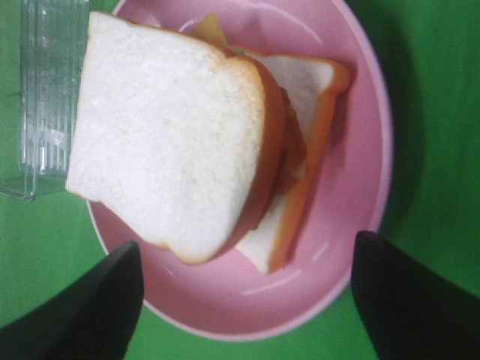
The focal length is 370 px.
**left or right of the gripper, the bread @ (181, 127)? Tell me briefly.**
The side of the gripper that the bread @ (181, 127) is on is the left.

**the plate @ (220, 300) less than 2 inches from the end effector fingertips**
No

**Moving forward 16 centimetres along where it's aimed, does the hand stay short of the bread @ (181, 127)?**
No

